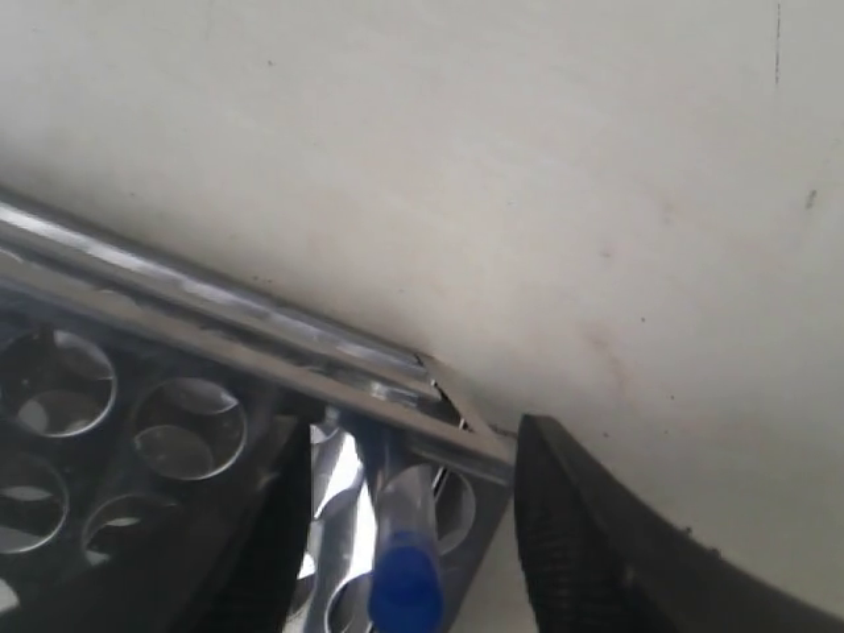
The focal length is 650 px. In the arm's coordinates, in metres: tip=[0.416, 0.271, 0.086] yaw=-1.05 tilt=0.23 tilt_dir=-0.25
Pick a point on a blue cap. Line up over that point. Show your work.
Blue cap: pixel (405, 596)
Where the gripper would land: (402, 423)
Error right in the image: about -0.005 m
Error up in the image: about -0.015 m
Image right, in the arm's axes = (cos(yaw), sin(yaw)) = (cos(-1.05), sin(-1.05)) = (0.498, -0.867)
Image up, in the arm's axes = (-sin(yaw), cos(yaw)) = (0.867, 0.498)
Move = error right * image right + error up * image up = -0.005 * (0.498, -0.867) + (-0.015) * (0.867, 0.498) = (-0.015, -0.003) m
New position = tip + move = (0.416, 0.271) + (-0.015, -0.003) = (0.401, 0.268) m
Distance to move = sqrt((-0.015)^2 + (-0.003)^2) = 0.015 m
Lined up before the move (within 0.02 m)? 0.015 < 0.02, so yes
